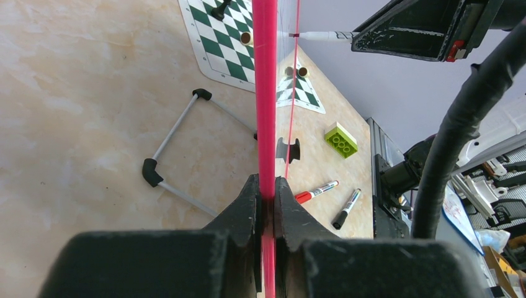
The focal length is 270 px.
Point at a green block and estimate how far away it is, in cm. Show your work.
Position in the image: (340, 139)
Edges: (327, 128), (354, 153)
Apparent size = sqrt((354 - 327)^2 + (153 - 128)^2) = 37 px
True size: about 7.4 cm
Distance = focal length * true size / apparent size = 270 * 7.4 / 37 = 54.0 cm
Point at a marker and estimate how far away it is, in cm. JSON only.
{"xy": [340, 220], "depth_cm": 40.2}
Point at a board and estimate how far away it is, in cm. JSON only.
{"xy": [225, 57], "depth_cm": 43.5}
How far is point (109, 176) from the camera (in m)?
0.209
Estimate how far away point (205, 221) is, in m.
0.248
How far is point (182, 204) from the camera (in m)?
0.240
